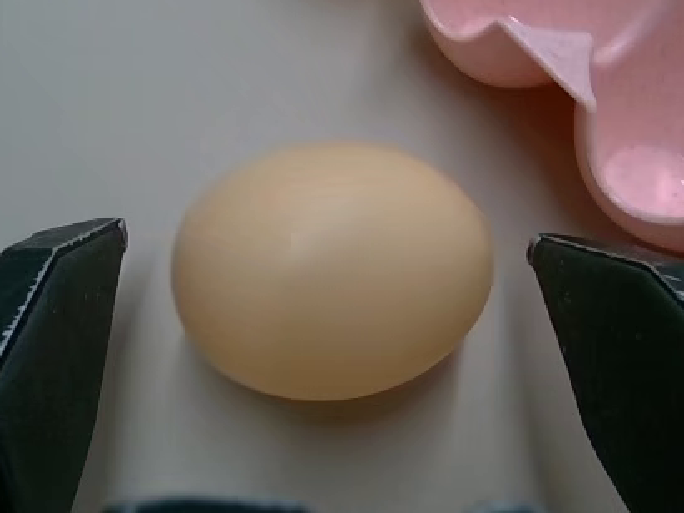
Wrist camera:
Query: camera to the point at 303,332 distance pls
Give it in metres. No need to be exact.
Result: 0.09 metres.
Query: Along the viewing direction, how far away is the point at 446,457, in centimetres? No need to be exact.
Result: 11 centimetres.
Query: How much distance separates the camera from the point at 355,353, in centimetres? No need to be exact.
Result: 9 centimetres.
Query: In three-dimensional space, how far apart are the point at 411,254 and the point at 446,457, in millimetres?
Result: 37 millimetres.
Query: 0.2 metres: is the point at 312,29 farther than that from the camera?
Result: No.
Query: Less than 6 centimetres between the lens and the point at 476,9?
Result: No.
